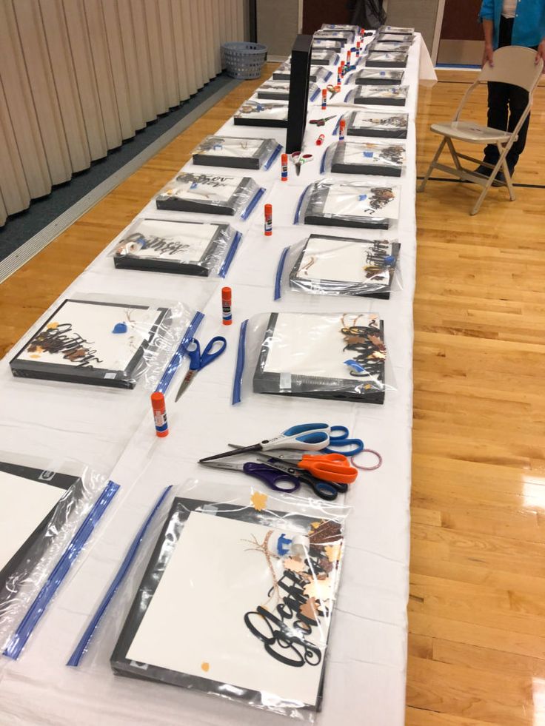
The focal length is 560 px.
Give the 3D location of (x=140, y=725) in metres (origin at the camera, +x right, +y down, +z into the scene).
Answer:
(-0.15, 0.41, 0.63)

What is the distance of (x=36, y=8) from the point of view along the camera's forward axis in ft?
9.77

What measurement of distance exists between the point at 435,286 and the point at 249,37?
5.40 metres

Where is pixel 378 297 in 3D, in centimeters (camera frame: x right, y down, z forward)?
(25, -15, 132)

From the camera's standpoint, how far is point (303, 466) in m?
0.88

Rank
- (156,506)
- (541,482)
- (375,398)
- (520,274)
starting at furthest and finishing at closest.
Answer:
(520,274) → (541,482) → (375,398) → (156,506)

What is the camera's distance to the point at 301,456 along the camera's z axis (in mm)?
915

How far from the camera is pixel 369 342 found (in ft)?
3.69

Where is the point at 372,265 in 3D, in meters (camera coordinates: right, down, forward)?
(0.25, -0.24, 1.39)

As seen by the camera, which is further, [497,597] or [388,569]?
[497,597]

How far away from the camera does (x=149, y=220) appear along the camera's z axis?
1600mm

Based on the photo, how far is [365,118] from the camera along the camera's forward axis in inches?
95.7

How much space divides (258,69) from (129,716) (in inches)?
252

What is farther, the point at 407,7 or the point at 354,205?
the point at 407,7

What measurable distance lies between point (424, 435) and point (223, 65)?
5423 millimetres

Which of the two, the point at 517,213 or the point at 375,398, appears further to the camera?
the point at 517,213

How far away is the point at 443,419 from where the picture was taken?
6.25 ft

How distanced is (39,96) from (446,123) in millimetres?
2375

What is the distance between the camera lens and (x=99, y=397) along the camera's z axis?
105cm

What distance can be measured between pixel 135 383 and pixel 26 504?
1.00 feet

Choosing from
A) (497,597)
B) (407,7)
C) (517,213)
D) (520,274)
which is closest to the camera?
(497,597)

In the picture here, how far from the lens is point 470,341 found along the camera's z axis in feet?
7.42

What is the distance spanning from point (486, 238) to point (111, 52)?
2.74 meters
